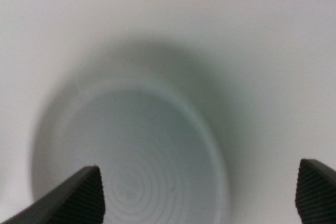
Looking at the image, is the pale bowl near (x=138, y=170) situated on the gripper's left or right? I'm going with left.
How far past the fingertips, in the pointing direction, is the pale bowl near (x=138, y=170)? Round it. Looks like 10 centimetres.
